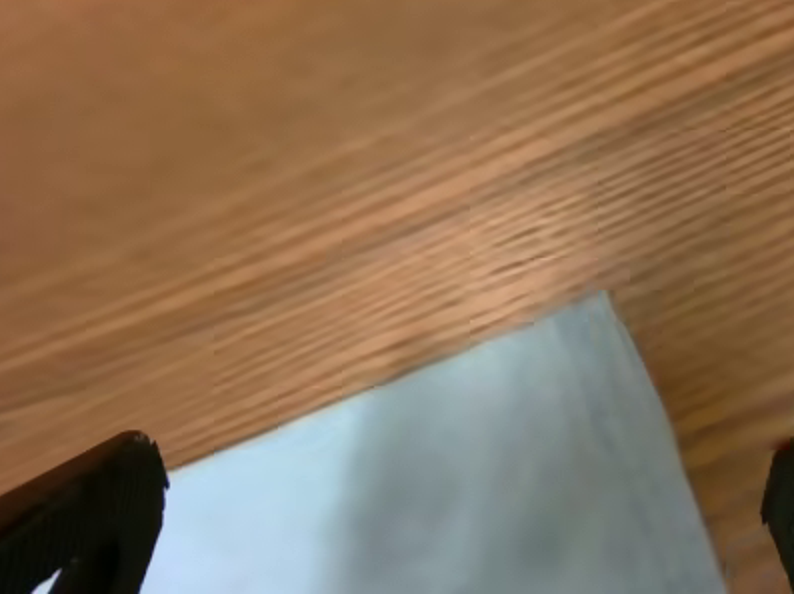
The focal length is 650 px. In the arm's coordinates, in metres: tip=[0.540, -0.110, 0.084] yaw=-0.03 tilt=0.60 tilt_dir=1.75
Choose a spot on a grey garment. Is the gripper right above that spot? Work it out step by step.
Grey garment: at (485, 477)
Going straight down, the gripper lands at: (508, 405)
Error right in the image: about -0.006 m
Error up in the image: about -0.019 m
Image right, in the arm's axes = (cos(yaw), sin(yaw)) = (cos(-0.03), sin(-0.03)) = (1.000, -0.030)
Image up, in the arm's axes = (-sin(yaw), cos(yaw)) = (0.030, 1.000)
Move = error right * image right + error up * image up = -0.006 * (1.000, -0.030) + (-0.019) * (0.030, 1.000) = (-0.007, -0.019) m
New position = tip + move = (0.540, -0.110) + (-0.007, -0.019) = (0.533, -0.129) m
Length of the move = sqrt((-0.007)^2 + (-0.019)^2) = 0.02025 m
Lined up (within 0.02 m)? 0.02025 >= 0.02, so no
